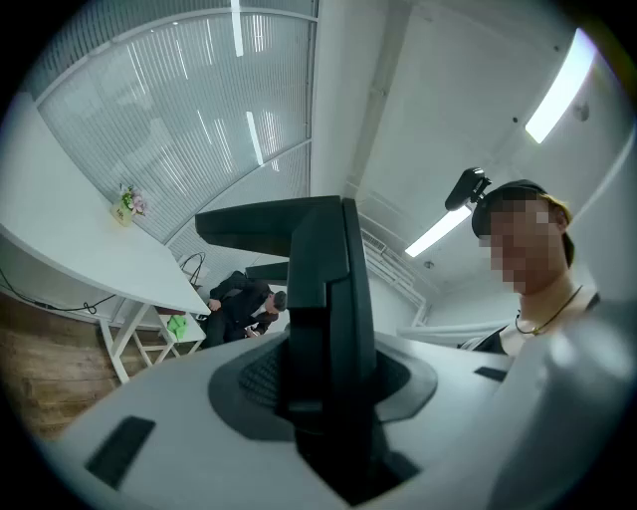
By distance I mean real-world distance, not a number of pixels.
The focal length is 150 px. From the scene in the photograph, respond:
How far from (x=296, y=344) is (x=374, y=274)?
330.6 cm

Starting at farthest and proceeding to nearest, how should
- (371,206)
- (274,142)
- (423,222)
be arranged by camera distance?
(371,206) → (423,222) → (274,142)

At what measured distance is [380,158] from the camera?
6.144 ft

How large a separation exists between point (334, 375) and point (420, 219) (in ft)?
9.032

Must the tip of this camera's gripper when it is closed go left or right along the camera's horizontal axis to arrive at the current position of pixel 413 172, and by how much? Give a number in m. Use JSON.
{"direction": "right", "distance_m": 1.313}

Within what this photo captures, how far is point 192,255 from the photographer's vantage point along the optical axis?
933 mm

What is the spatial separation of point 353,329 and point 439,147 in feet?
7.528

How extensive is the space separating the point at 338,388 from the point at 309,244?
8.8 cm

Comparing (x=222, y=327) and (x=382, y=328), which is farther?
(x=382, y=328)

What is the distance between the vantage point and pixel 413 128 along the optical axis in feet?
4.274

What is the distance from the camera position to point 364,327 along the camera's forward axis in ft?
0.249

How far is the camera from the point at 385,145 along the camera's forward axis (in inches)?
66.26

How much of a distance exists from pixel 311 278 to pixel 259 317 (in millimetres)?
1523

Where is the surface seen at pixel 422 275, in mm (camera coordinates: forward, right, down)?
(2873, 2278, 439)

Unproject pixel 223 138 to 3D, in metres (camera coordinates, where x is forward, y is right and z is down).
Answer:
(0.694, -0.578, -0.714)

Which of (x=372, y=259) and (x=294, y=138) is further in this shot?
(x=372, y=259)

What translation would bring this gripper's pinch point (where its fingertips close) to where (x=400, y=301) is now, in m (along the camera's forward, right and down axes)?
(2.860, 1.802, 0.955)

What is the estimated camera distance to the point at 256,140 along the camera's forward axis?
2.910 ft

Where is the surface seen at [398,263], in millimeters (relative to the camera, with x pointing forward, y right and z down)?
(2860, 1656, 168)

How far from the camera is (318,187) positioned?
78.49 inches

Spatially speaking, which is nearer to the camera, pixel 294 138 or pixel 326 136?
pixel 294 138

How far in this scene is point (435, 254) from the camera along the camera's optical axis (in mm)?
2299

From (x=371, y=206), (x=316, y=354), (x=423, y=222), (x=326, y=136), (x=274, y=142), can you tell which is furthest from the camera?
(x=371, y=206)

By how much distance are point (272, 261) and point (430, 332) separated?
2761mm

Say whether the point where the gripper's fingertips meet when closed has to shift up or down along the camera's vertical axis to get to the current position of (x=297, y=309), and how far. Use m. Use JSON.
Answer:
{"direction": "up", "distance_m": 0.021}

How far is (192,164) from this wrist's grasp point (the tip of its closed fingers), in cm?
107.9

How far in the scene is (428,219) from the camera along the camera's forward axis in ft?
6.711
